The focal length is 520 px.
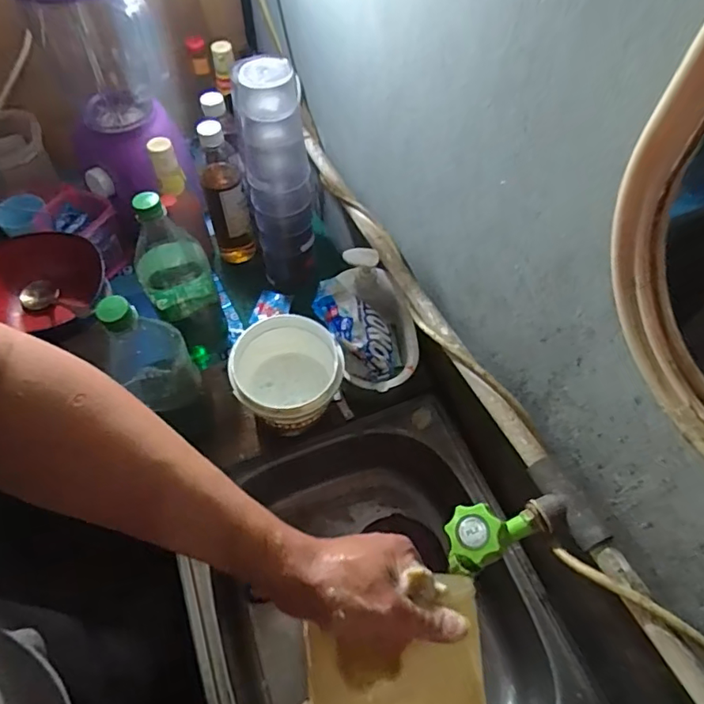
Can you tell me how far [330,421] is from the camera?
0.731 m

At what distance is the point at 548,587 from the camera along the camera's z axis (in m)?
0.632

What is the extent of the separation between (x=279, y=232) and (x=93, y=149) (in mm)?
337

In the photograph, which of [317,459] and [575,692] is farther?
[317,459]

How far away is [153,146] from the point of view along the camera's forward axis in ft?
2.392

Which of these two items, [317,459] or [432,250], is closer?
[432,250]

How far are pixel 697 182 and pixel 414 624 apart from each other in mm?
1168

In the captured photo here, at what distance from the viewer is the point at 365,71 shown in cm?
64.1

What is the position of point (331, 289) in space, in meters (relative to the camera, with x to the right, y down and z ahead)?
(-0.027, -0.085, 0.706)

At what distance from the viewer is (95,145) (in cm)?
81.4

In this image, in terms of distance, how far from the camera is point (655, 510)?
0.447 metres

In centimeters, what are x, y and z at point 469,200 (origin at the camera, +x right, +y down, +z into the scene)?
(12.3, -15.8, 54.5)

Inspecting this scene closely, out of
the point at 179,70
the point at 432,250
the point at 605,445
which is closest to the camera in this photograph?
the point at 605,445

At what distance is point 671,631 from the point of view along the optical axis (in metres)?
0.406

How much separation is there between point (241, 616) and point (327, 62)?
0.781m

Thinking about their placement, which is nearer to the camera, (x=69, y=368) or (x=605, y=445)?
(x=69, y=368)

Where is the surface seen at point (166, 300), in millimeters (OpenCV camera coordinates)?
(-230, -64, 647)

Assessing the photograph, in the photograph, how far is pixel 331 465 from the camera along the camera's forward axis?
0.814 metres

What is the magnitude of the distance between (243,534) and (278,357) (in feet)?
1.254

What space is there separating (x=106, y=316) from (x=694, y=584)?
21.96 inches

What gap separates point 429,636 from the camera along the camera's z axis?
352mm

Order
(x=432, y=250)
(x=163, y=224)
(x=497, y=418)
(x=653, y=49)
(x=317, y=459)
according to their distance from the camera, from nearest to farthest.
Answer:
(x=653, y=49), (x=497, y=418), (x=163, y=224), (x=432, y=250), (x=317, y=459)

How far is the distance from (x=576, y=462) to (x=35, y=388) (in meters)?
0.477
